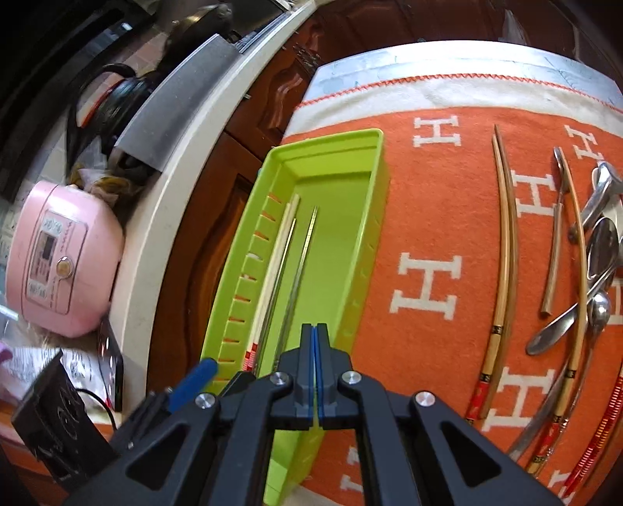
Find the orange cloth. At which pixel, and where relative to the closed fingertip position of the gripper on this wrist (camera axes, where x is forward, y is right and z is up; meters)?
(428, 195), offset (0.036, 0.091, 0.094)

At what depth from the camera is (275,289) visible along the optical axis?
21.3cm

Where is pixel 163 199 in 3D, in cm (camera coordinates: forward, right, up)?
(23.4, -17.7, 8.2)

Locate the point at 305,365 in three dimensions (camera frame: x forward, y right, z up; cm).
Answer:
(8.5, -0.2, -3.7)

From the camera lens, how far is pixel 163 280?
0.837 ft

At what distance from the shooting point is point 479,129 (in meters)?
0.150

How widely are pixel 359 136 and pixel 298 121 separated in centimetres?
17.0

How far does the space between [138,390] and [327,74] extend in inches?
21.59

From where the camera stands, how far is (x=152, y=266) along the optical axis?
0.229 metres

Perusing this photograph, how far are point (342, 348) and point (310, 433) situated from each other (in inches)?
2.49

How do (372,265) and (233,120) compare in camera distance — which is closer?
(372,265)

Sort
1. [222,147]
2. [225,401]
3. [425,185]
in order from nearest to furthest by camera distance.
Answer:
[225,401], [425,185], [222,147]

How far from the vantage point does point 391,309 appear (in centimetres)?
15.9

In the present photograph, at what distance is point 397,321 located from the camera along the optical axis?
154 mm

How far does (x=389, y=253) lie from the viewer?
0.172 m

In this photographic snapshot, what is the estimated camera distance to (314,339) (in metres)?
0.108

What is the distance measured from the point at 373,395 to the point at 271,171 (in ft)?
0.693

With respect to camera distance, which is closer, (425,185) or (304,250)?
(425,185)
